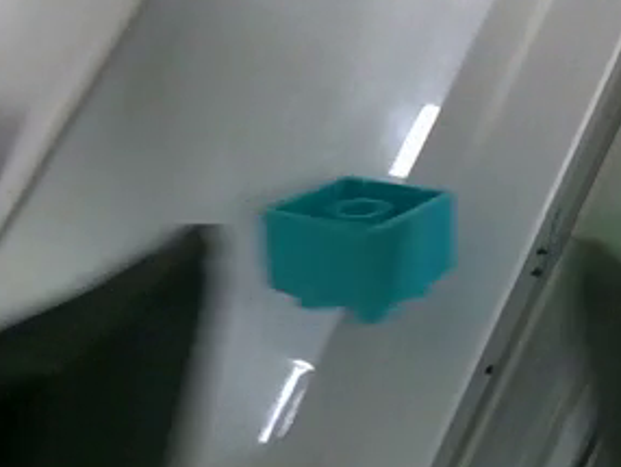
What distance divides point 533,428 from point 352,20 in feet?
0.46

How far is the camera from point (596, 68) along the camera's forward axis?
0.21m

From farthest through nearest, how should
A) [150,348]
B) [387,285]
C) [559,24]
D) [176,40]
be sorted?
[559,24], [176,40], [387,285], [150,348]

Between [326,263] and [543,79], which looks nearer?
[326,263]

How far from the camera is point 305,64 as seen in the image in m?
0.21

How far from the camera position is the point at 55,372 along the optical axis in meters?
0.09

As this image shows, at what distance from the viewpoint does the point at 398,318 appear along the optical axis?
0.23 meters

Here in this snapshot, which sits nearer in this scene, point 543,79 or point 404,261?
point 404,261

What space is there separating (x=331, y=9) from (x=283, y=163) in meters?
0.04

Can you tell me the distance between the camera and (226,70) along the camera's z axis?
0.682 ft

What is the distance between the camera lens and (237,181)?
0.21m

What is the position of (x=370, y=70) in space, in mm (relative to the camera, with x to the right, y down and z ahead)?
(16, -42, 219)

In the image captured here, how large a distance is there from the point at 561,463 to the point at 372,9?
15.5 cm

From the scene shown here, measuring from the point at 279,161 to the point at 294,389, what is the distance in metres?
0.06

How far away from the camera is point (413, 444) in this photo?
196 mm

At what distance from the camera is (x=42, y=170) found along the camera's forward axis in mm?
198

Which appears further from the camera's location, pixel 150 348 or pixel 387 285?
pixel 387 285

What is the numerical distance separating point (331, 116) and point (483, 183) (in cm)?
4.4

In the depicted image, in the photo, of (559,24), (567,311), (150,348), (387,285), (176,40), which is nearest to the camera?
(150,348)

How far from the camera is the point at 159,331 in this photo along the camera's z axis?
0.12 metres

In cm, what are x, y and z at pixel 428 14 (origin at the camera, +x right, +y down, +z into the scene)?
(3.2, -5.9, 22.2)

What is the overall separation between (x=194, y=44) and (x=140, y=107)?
2.0 cm

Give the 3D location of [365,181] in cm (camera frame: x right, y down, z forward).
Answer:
(1.4, -1.3, 21.1)
